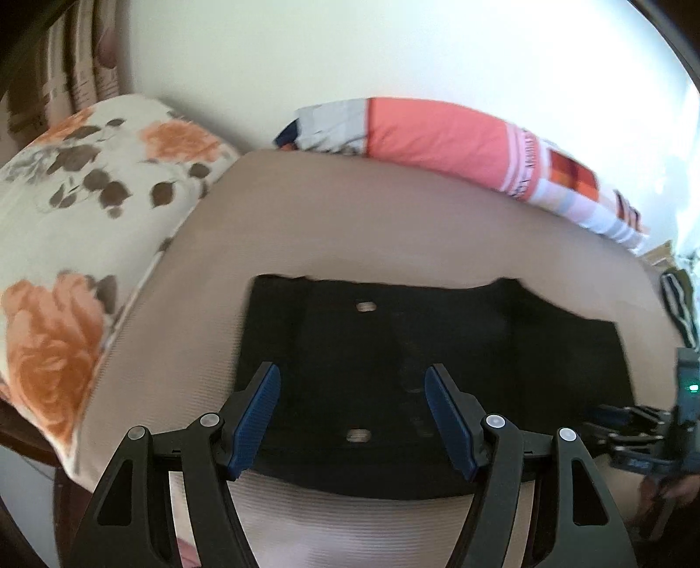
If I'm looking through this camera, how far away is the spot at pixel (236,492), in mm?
156 mm

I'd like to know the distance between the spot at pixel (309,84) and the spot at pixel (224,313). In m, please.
0.513 m

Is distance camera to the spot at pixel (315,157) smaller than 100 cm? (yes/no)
yes

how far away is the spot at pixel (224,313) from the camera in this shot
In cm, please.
25.7 cm

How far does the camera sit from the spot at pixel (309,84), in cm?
44.5 cm

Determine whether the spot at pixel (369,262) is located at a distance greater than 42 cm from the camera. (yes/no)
no

